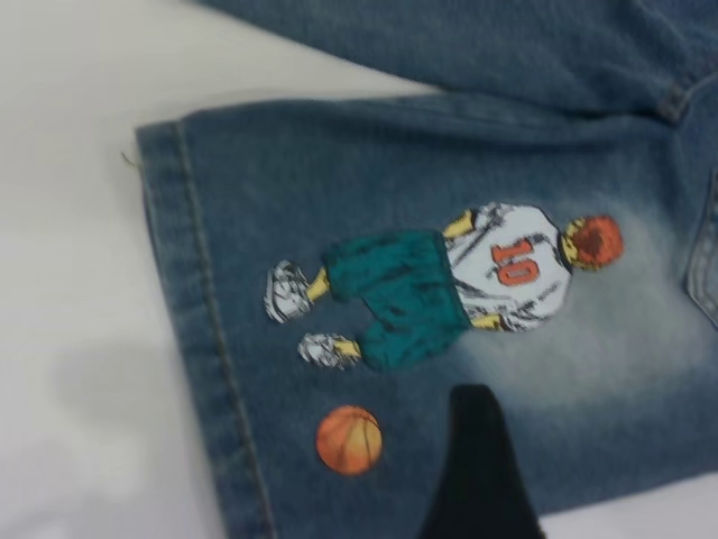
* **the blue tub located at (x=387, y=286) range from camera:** not in the image
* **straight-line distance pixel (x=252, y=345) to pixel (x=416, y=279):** 7 cm
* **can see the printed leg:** true
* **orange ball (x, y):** (x=349, y=439)
